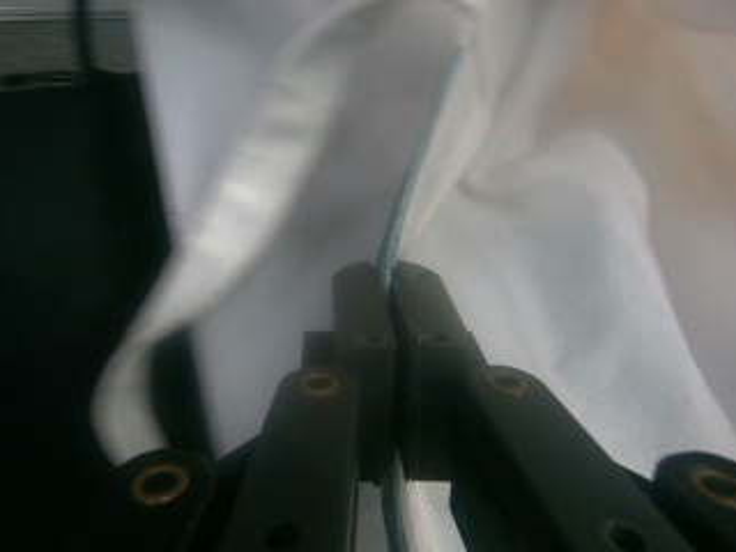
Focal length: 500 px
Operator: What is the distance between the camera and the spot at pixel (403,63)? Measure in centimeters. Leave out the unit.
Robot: 19.5
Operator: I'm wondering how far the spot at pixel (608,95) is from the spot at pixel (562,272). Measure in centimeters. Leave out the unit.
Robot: 8.2
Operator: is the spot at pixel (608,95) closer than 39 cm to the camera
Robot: Yep
